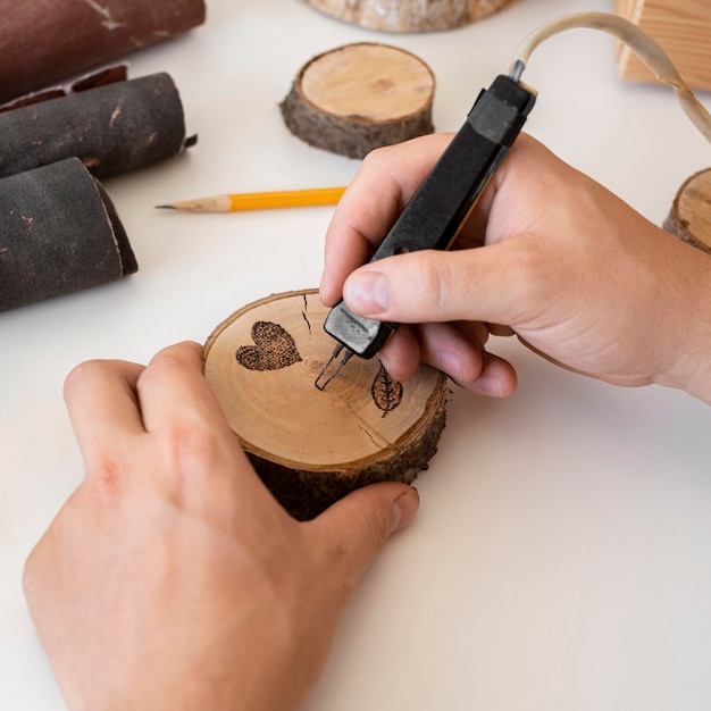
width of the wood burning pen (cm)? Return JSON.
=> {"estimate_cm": 2.1}
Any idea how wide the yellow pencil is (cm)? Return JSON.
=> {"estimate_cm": 0.7}
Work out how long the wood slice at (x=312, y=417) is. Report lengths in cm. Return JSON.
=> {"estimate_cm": 9.9}
